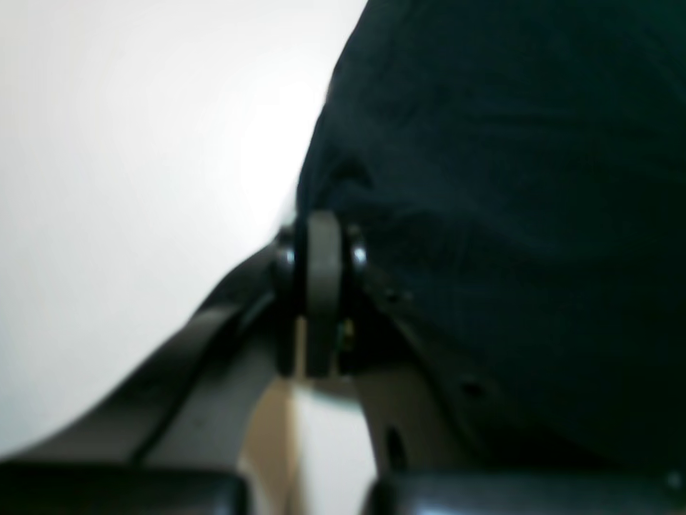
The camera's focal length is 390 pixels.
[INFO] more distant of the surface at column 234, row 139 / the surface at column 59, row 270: the surface at column 234, row 139
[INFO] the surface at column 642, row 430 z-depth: 17.4 centimetres
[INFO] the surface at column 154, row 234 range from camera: 16.2 centimetres
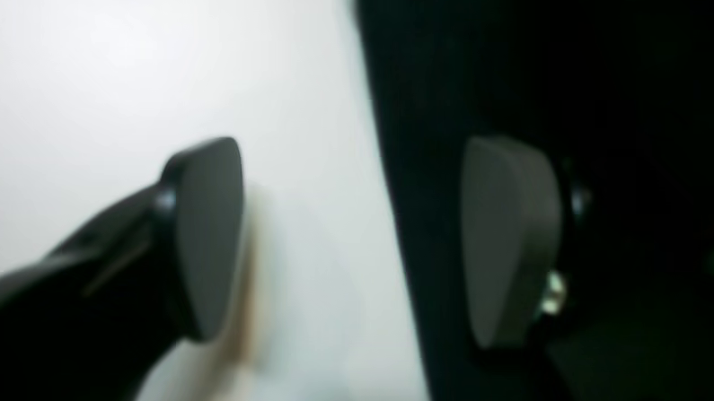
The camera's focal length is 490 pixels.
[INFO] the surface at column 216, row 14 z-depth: 13.4 centimetres
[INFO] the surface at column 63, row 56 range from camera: 12.8 centimetres
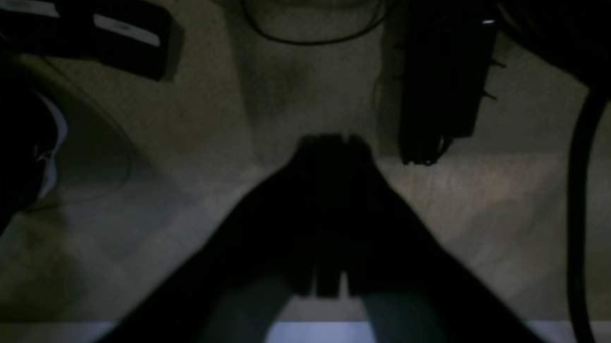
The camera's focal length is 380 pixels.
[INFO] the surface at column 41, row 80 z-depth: 72.3 centimetres
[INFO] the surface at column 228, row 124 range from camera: 75.7 centimetres
